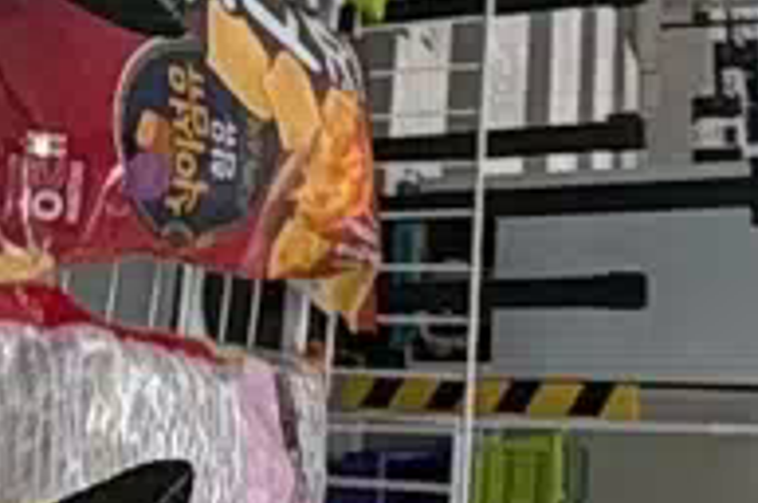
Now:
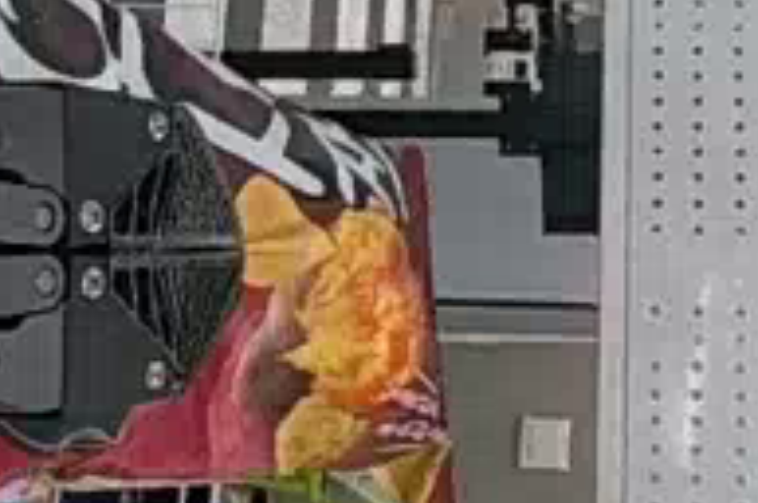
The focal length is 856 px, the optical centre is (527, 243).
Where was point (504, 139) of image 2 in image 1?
[757, 208]
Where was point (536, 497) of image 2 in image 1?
out of view
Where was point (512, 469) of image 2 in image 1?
out of view
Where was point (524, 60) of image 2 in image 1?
[733, 126]
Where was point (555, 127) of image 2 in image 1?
out of view
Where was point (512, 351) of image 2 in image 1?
out of view
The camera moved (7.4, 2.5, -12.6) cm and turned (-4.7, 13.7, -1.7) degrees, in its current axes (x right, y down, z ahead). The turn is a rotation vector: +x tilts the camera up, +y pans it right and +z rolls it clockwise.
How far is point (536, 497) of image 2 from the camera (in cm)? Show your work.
Same point in image 1: out of view, so can't triangulate
Estimated depth ≈ 212.3 cm
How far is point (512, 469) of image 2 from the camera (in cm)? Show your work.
Same point in image 1: out of view, so can't triangulate
Estimated depth ≈ 213.7 cm
